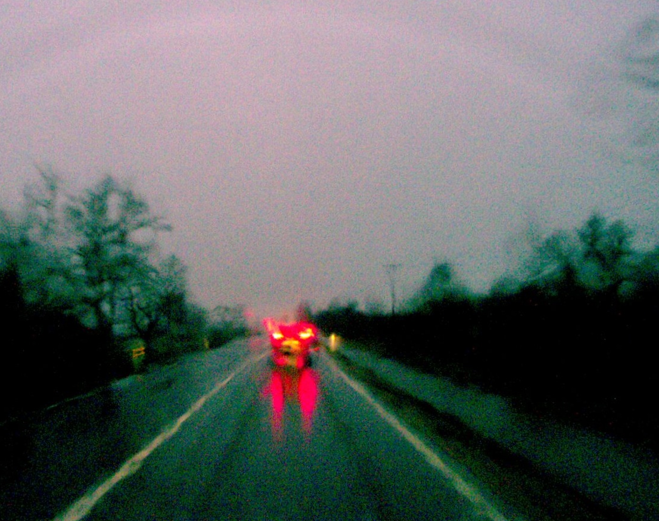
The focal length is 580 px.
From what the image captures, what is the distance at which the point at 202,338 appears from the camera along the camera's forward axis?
136 feet

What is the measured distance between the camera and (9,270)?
696 inches

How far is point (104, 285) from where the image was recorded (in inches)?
1126

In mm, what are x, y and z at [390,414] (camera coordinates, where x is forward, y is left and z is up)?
(9291, -980, -2485)

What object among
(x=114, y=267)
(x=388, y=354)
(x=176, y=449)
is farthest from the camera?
(x=388, y=354)

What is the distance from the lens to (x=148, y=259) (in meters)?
30.5

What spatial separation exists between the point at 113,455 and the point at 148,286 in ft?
78.7

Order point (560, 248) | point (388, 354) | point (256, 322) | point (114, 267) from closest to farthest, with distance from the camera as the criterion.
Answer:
point (560, 248) → point (256, 322) → point (114, 267) → point (388, 354)

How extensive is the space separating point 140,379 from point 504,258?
14.5m

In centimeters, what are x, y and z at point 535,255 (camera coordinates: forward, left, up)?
(1585, -538, 8)

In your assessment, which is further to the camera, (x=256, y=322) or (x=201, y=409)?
(x=256, y=322)

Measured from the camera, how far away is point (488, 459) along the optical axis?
22.1ft

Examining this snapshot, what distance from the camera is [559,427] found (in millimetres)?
9238

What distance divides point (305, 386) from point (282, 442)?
541 inches

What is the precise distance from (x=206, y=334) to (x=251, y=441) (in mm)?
35263

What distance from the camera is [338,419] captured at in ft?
29.3

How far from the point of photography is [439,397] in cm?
1287

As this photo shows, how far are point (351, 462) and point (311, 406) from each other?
49.4ft

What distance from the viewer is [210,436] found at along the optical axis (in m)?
7.70

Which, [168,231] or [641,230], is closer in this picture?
[641,230]

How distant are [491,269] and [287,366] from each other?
8.14 m

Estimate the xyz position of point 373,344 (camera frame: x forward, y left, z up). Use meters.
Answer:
(41.05, -3.08, -5.92)

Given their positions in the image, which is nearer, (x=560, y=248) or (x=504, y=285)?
(x=560, y=248)
